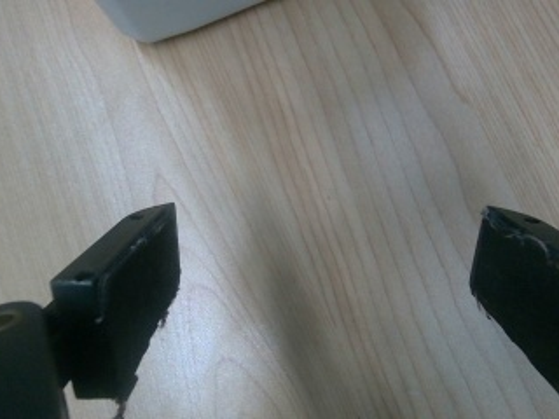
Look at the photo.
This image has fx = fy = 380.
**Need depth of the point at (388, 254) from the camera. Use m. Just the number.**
0.148

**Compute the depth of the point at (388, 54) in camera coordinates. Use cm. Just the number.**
15.9

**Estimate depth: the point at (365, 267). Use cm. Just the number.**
14.8

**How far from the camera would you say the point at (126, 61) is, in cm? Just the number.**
16.2

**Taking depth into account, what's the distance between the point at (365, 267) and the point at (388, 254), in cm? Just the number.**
1.1

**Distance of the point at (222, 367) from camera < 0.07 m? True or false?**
False.

